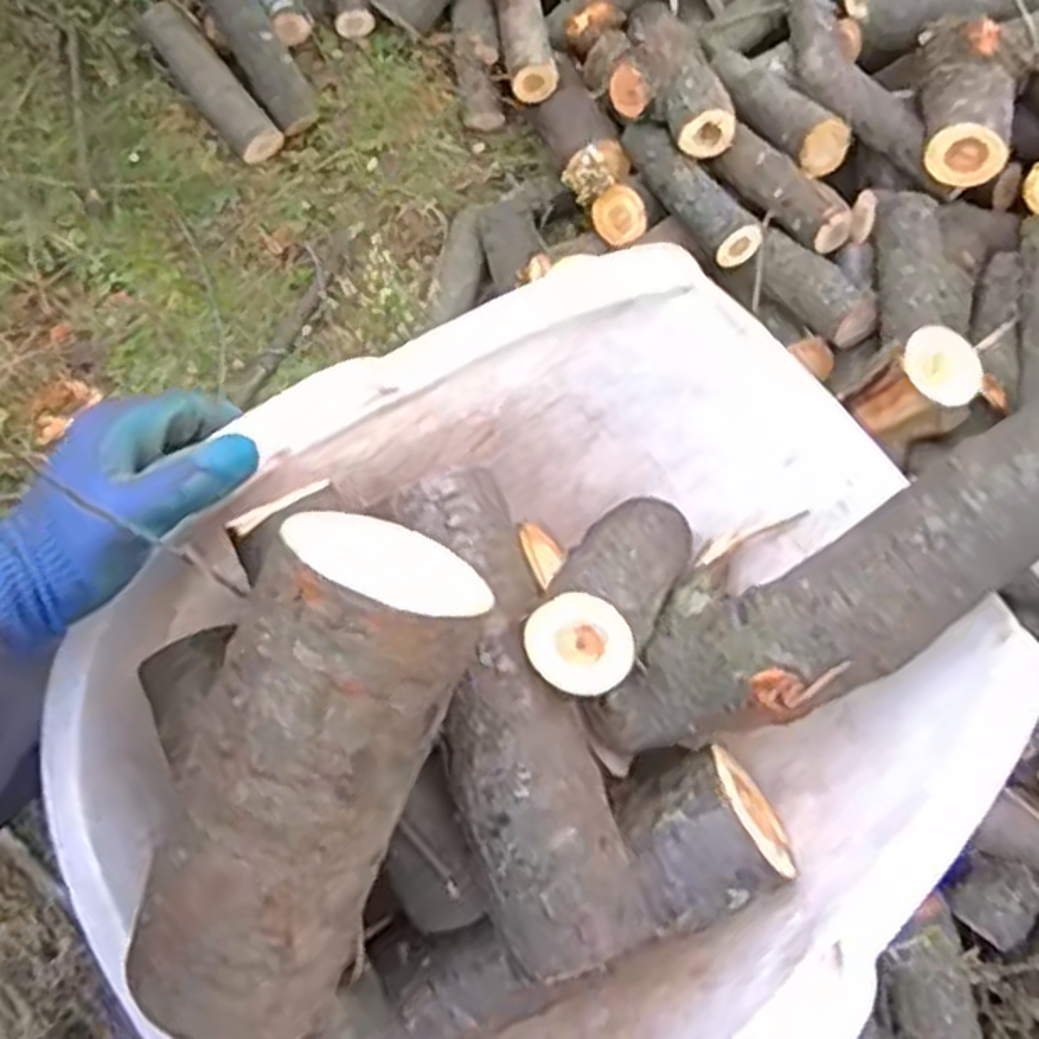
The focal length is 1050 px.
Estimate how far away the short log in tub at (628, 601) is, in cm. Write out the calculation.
Edge pixels: (661, 500), (555, 688)
Physical size ~ 10.2 cm
Size in the image = sqrt((661 - 555)**2 + (688 - 500)**2) = 216 px
Depth = focal length * physical size / size in the image = 1050 * 10.2 / 216 = 49.6 cm
